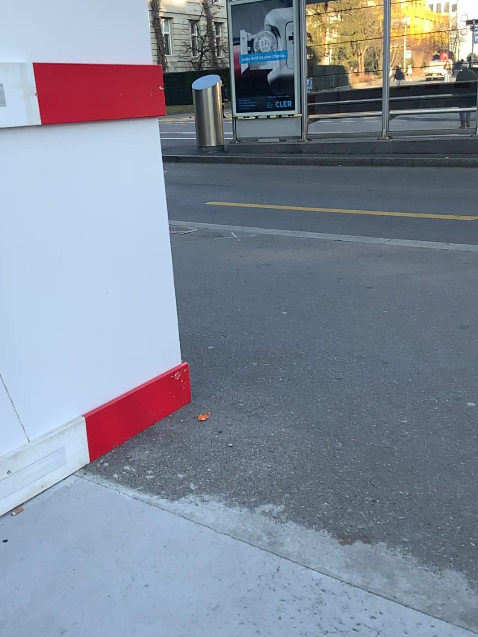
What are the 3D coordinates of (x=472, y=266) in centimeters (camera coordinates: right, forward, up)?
(141, 408, 31)

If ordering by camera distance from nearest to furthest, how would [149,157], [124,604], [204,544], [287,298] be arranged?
1. [124,604]
2. [204,544]
3. [149,157]
4. [287,298]

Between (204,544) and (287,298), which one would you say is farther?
(287,298)

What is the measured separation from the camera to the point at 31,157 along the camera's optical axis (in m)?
1.70

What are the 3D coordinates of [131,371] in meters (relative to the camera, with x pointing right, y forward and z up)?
(-0.34, 2.12, -0.17)

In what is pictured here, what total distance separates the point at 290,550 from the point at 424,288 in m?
2.35

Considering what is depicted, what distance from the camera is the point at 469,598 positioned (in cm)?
139

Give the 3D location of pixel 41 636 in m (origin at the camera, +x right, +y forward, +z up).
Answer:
(-0.39, 1.35, -0.62)

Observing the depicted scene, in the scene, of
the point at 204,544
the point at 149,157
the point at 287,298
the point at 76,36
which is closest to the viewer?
the point at 204,544

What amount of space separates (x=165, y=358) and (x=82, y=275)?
18.9 inches

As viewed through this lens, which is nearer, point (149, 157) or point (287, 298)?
point (149, 157)

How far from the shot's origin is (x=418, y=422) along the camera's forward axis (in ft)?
7.10

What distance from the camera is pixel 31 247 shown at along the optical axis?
68.3 inches

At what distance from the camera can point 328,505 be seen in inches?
68.3

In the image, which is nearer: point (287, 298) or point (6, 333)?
point (6, 333)

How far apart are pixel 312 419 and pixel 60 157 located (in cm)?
113

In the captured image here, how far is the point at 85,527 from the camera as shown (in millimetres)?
1708

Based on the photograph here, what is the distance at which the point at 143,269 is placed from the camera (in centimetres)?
211

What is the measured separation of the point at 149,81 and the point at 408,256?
278cm

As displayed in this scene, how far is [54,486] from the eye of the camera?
6.15 feet

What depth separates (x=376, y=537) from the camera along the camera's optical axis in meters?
1.61

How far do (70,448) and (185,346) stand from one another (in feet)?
3.61

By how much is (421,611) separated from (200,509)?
61 cm
